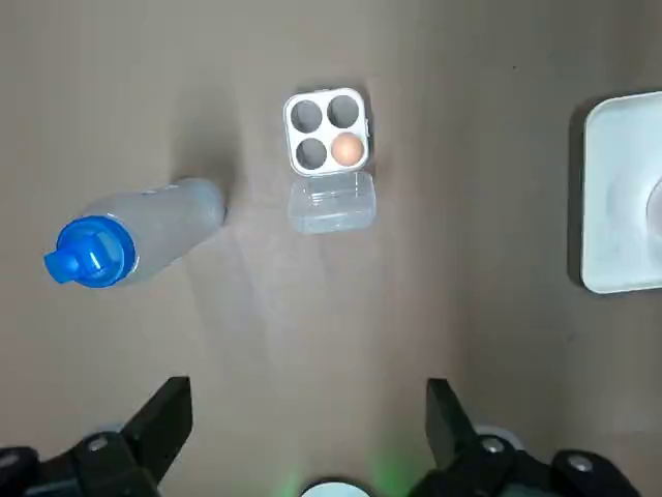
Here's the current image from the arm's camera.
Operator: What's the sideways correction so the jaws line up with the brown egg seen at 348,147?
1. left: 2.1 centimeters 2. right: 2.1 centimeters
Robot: 2. right: 2.1 centimeters
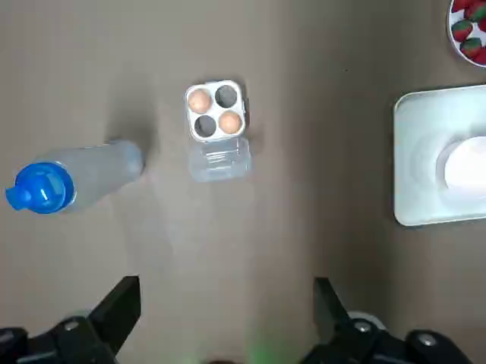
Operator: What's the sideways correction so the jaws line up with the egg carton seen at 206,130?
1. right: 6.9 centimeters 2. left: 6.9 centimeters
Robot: 2. left: 6.9 centimeters
